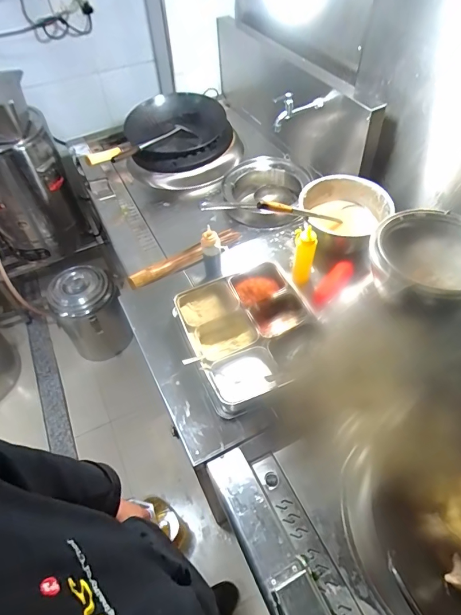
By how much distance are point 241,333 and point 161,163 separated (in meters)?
0.736

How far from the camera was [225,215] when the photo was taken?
121.1 cm

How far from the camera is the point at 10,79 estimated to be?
3.439 feet

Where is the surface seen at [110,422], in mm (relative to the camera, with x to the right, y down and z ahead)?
(-491, 470, 1539)

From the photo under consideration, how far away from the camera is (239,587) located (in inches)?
48.34

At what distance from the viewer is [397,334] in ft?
3.039

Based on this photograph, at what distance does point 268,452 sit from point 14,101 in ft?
4.090

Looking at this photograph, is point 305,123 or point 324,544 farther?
point 305,123

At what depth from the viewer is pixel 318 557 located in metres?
0.684

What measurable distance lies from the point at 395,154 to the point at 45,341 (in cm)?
160.3

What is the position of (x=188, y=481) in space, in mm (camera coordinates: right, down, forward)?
(-172, 711, 1538)

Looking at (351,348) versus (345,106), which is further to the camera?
(345,106)

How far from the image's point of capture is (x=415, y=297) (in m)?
0.892

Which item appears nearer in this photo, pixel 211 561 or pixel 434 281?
pixel 434 281

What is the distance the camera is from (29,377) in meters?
1.690

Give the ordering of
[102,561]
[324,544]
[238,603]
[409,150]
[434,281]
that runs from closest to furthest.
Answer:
1. [102,561]
2. [324,544]
3. [434,281]
4. [409,150]
5. [238,603]

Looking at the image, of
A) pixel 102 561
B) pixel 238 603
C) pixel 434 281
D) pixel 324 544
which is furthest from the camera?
pixel 238 603

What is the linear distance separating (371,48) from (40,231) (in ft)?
4.285

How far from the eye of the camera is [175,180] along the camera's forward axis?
1305 millimetres

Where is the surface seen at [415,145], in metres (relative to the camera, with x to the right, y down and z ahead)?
(0.514, -0.449, 1.044)

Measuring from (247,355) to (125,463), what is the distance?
99.3cm

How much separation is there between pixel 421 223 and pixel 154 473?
1.322 meters

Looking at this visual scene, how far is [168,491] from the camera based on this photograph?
1.528 m
